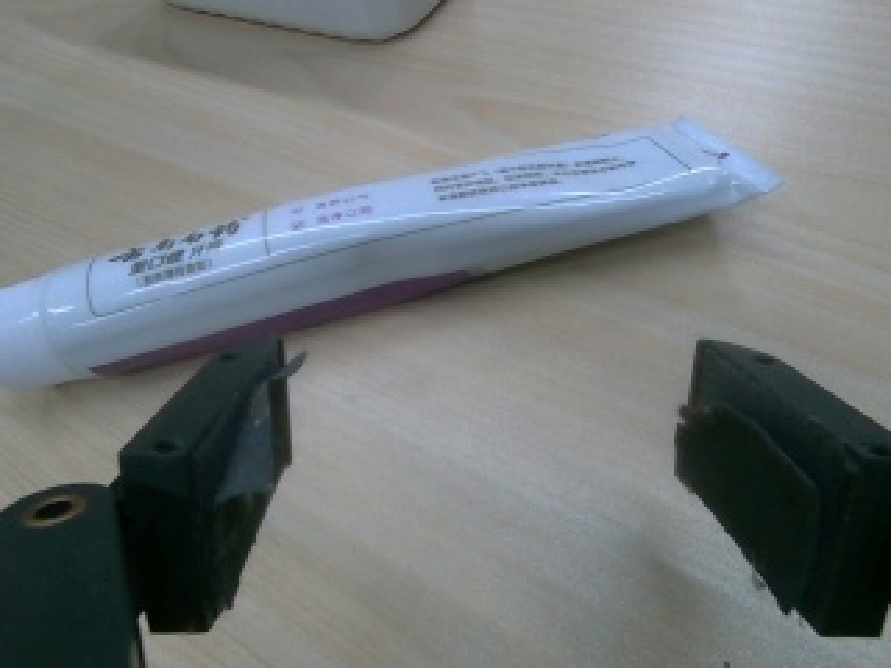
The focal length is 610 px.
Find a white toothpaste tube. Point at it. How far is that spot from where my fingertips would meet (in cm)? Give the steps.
Where the fingertips would meet: at (477, 380), depth ≈ 11.2 cm
White toothpaste tube: at (346, 251), depth ≈ 14.5 cm
Forward = object depth − fingertip depth = 14.5 − 11.2 = 3.3 cm
Right of the fingertips ≈ -2.9 cm
Down from the fingertips ≈ -2.8 cm
Distance = √(forward² + right² + down²) = √(3.3² + (-2.9)² + (-2.8)²) = 5.2 cm
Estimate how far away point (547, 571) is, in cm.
12.4
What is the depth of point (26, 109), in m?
0.251
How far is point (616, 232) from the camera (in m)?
0.151
